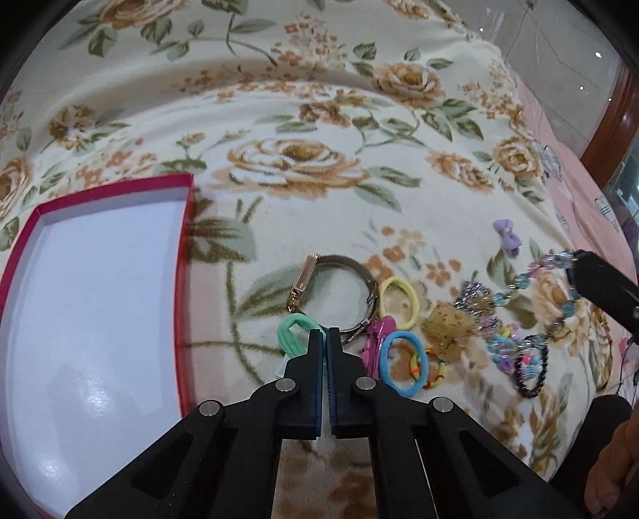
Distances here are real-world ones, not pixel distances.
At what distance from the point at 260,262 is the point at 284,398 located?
11.6cm

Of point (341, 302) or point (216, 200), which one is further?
point (216, 200)

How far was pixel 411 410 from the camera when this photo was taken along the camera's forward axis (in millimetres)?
67

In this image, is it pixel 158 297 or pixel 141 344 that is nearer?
pixel 141 344

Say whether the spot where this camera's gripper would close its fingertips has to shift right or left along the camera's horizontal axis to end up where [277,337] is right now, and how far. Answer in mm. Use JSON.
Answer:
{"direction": "left", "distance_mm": 28}

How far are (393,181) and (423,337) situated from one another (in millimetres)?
177

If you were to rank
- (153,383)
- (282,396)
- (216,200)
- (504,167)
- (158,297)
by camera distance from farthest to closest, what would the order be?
(504,167) > (216,200) > (158,297) > (153,383) > (282,396)

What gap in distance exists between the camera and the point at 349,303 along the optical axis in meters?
0.166

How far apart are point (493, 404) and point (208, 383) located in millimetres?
192

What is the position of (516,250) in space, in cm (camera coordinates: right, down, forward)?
(22.9, -2.8, 22.6)

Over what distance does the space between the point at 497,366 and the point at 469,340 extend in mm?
35

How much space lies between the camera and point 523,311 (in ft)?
0.612

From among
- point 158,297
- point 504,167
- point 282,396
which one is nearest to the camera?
point 282,396

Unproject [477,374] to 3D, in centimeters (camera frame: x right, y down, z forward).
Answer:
(11.3, 7.4, 14.4)

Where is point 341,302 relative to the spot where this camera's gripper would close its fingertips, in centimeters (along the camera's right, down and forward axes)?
(1.2, -1.5, 3.5)

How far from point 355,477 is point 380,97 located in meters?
0.573

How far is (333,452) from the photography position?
10.5 centimetres

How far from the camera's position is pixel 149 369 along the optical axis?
4.45 inches

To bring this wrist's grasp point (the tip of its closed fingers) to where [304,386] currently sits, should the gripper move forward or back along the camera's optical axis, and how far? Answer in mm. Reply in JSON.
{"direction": "back", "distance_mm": 50}

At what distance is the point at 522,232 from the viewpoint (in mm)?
276

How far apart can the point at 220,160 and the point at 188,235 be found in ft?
0.326

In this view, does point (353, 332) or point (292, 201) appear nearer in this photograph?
point (353, 332)

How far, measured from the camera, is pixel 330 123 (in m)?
0.319

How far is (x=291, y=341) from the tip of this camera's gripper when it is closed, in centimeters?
2.0

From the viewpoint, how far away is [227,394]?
0.385 feet

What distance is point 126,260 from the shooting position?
14.6cm

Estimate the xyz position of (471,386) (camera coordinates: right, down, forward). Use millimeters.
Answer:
(105, 80, 138)
